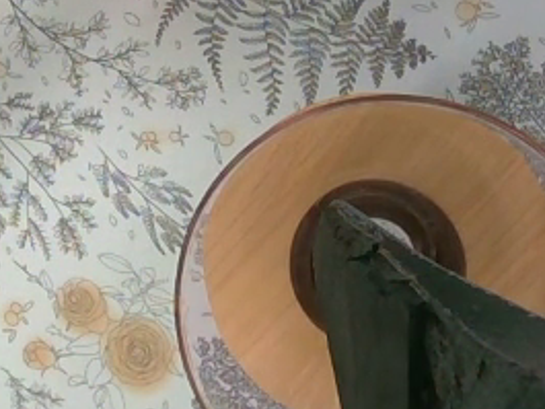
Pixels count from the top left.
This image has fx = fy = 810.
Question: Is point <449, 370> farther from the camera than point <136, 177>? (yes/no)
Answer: No

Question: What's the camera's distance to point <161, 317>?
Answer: It's about 17.6 inches away.

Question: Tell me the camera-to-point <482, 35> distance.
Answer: 16.6 inches, roughly.

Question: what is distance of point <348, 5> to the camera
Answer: Maybe 16.7 inches.

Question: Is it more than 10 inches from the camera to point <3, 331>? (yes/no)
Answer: Yes

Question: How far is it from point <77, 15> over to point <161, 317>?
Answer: The distance is about 6.8 inches.

